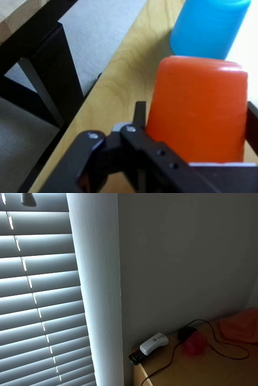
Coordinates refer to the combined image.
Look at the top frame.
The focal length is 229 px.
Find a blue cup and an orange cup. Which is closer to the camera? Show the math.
Blue cup: at (210, 24), depth ≈ 21.8 cm
Orange cup: at (201, 98), depth ≈ 13.4 cm
Depths: 13.4 < 21.8
Answer: orange cup
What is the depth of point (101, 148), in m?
0.11
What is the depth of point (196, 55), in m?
0.25
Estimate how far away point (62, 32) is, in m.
0.47
